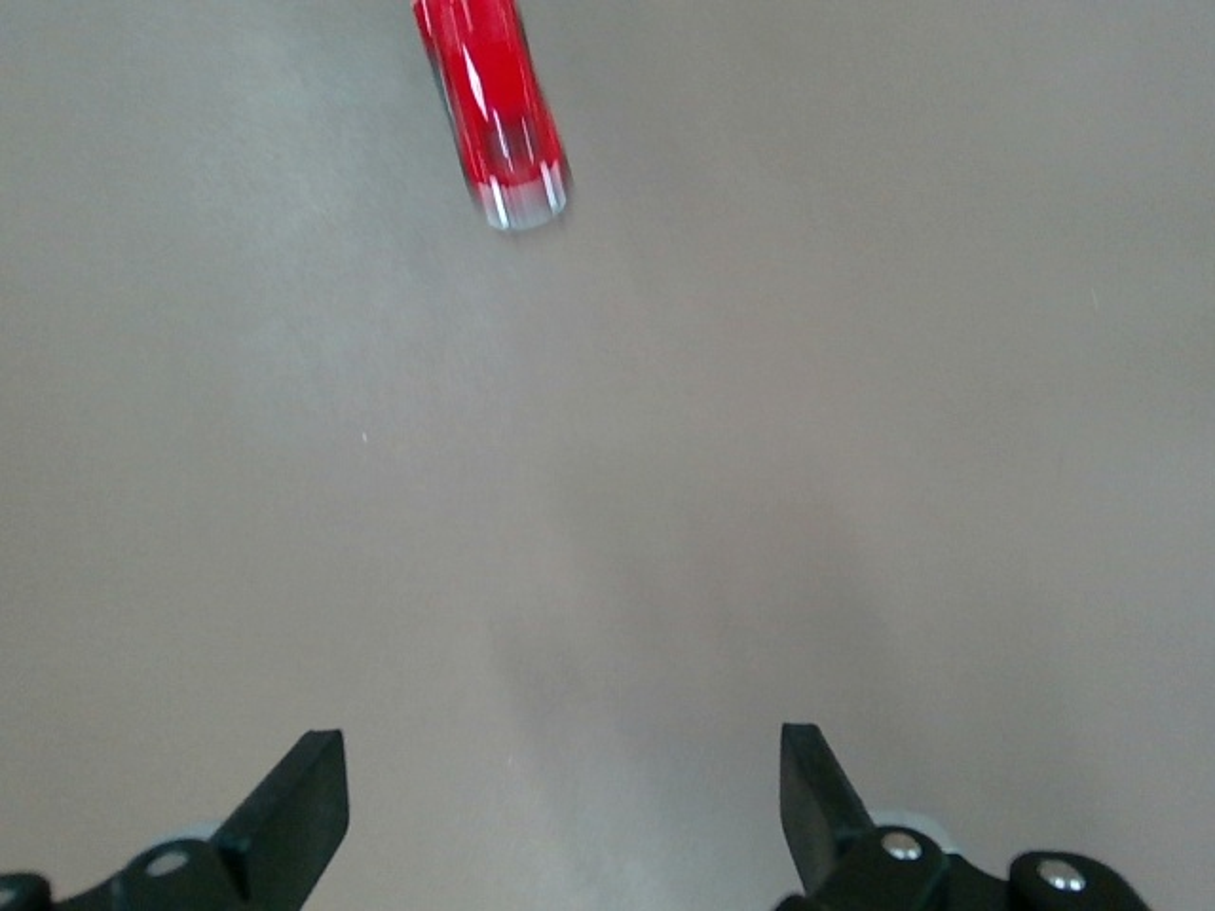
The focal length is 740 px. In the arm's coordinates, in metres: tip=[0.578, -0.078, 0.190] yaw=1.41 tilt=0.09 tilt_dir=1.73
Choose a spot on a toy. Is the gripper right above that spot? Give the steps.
Toy: at (492, 111)
Where the gripper would land: (559, 565)
Error right in the image ≈ -0.025 m
Error up in the image ≈ 0.211 m
Image right, in the arm's axes = (cos(yaw), sin(yaw)) = (cos(1.41), sin(1.41)) = (0.160, 0.987)
Image up, in the arm's axes = (-sin(yaw), cos(yaw)) = (-0.987, 0.160)
Move = error right · image right + error up · image up = -0.025 · (0.160, 0.987) + 0.211 · (-0.987, 0.160) = (-0.212, 0.009) m
Goal = tip + move = (0.578, -0.078) + (-0.212, 0.009) = (0.366, -0.069) m
Length of the move = √((-0.212)² + 0.009²) = 0.212 m
Lined up (within 0.02 m)? 0.212 ≥ 0.02, so no
